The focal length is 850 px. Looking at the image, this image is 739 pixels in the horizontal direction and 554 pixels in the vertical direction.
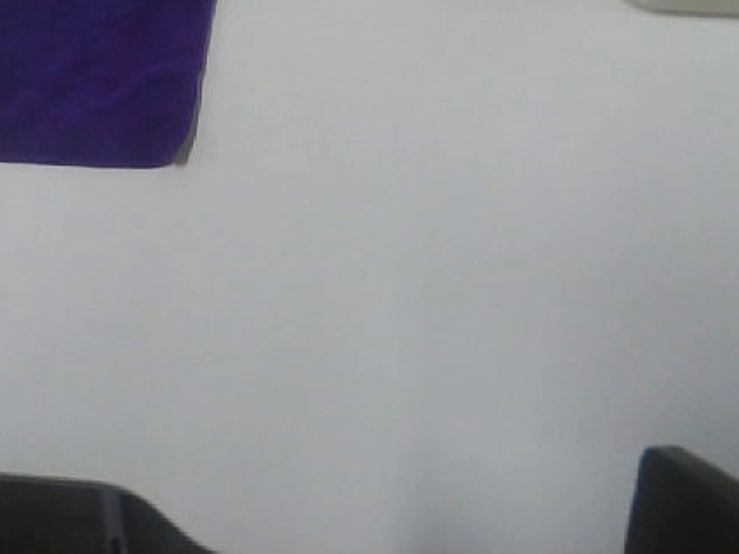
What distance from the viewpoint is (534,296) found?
39.2 centimetres

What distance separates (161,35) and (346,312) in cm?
18.8

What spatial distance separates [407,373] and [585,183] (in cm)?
12.8

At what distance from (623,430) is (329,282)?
141 mm

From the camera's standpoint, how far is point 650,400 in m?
0.372

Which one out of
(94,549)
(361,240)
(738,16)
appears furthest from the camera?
(738,16)

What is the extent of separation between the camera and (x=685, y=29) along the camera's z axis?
17.88 inches

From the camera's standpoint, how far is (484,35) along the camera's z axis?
0.454 m

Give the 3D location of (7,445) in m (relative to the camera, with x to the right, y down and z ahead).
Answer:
(-0.158, 0.074, 0.365)

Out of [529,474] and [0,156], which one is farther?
[0,156]

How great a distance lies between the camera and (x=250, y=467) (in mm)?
361

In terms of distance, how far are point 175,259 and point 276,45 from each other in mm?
132

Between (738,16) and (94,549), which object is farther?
(738,16)

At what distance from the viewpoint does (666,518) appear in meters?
0.112

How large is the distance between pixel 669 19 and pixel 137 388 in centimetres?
32.5

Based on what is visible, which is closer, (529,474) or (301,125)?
(529,474)

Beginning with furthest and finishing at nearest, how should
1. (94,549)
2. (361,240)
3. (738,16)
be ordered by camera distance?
(738,16) > (361,240) > (94,549)

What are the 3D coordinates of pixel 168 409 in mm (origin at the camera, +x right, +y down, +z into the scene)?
(-89, 58, 371)

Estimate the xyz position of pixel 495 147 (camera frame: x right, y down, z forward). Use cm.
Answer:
(6.1, -6.3, 42.5)

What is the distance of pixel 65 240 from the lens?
1.329 feet

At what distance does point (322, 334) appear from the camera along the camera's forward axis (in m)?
0.385

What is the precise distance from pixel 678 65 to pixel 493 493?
9.34 inches

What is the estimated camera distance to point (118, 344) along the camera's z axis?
1.257ft
